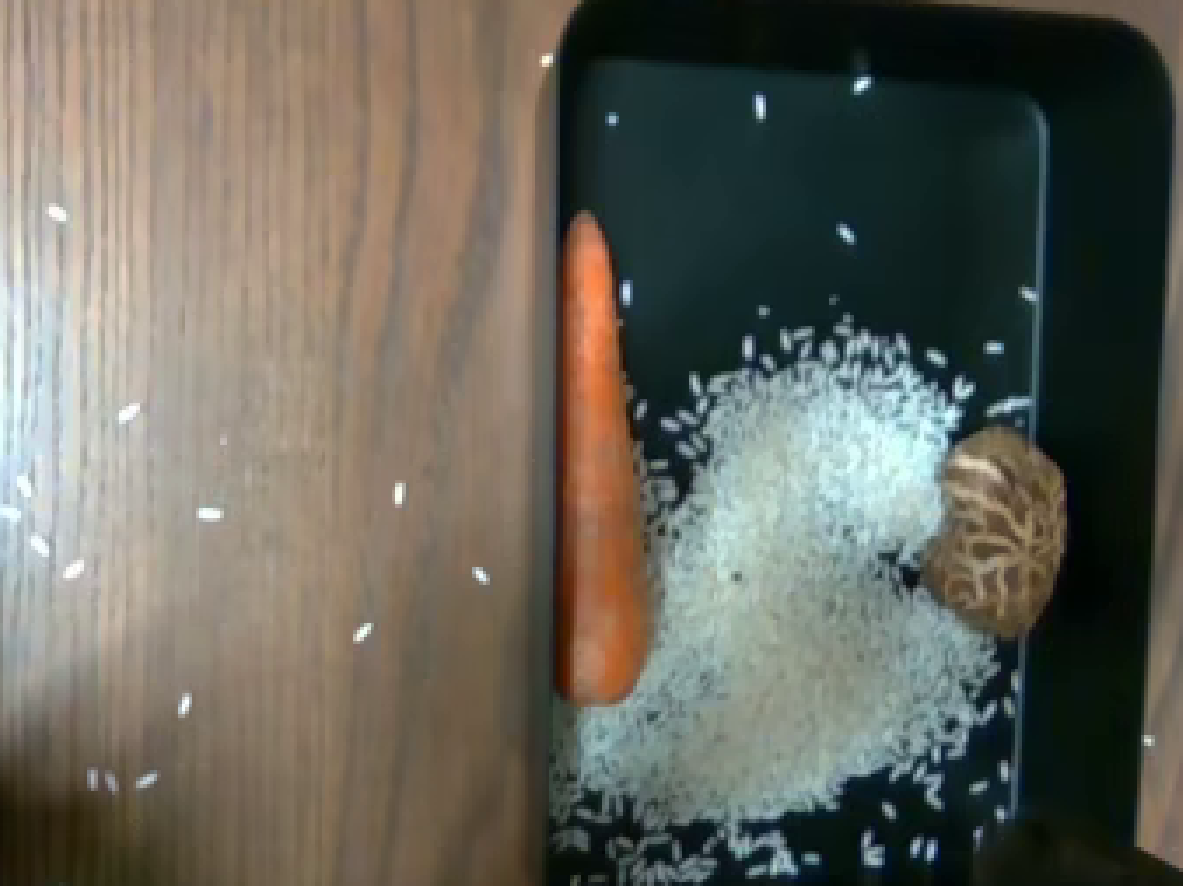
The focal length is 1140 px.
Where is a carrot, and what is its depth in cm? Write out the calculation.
Position in the image: (603, 544)
Edges: (603, 702), (607, 247)
Apparent span = √((607 − 603)² + (702 − 247)²) = 455 px
Physical span ≈ 12.6 cm
Depth = focal length × physical span / apparent span = 1140 × 12.6 / 455 = 31.6 cm
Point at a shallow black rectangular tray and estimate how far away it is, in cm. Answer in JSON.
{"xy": [985, 159], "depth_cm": 35.1}
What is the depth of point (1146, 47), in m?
0.32
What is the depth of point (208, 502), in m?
0.31
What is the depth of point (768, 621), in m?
0.35
